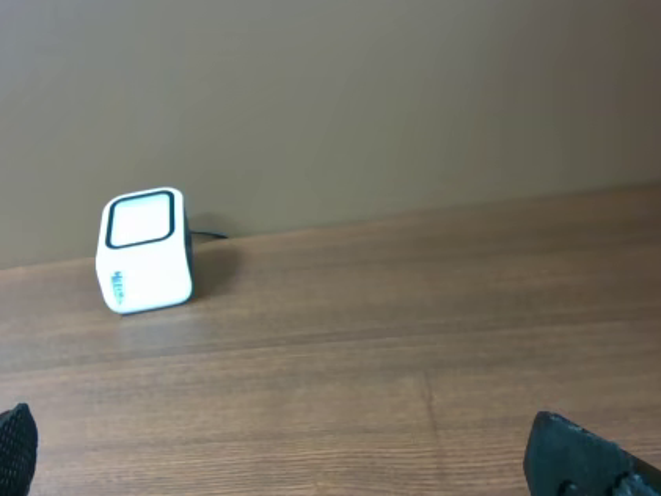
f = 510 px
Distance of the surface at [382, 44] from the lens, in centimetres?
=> 54.7 cm.
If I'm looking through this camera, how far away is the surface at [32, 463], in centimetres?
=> 8.9 cm.
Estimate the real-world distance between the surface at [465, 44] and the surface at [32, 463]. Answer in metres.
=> 0.564 m.
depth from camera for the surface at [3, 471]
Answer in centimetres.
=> 7.9 cm.
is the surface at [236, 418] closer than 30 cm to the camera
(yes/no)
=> No.
